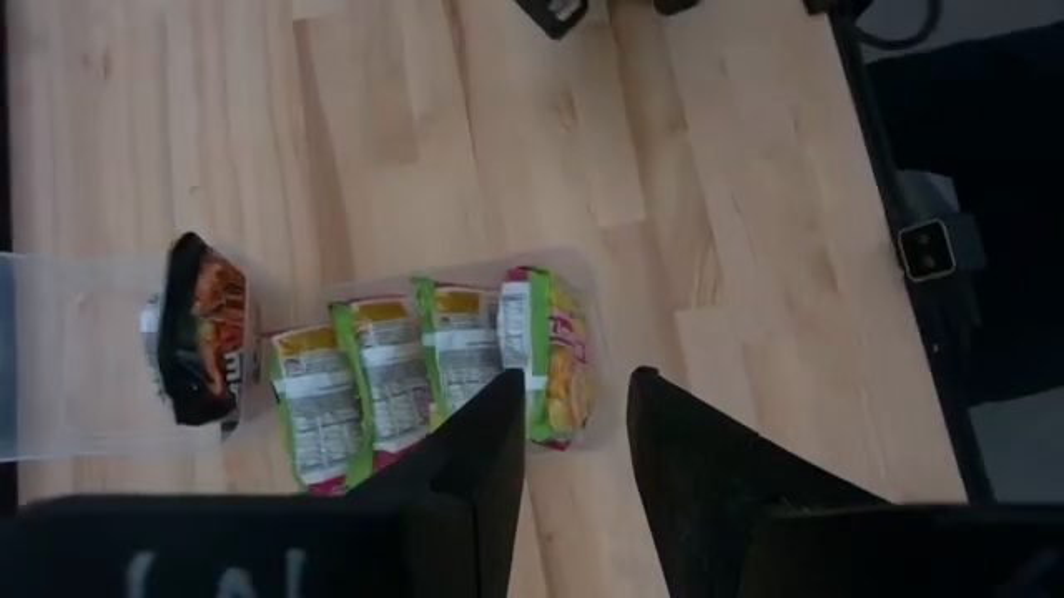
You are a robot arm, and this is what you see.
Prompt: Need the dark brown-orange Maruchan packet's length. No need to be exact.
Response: 106 millimetres

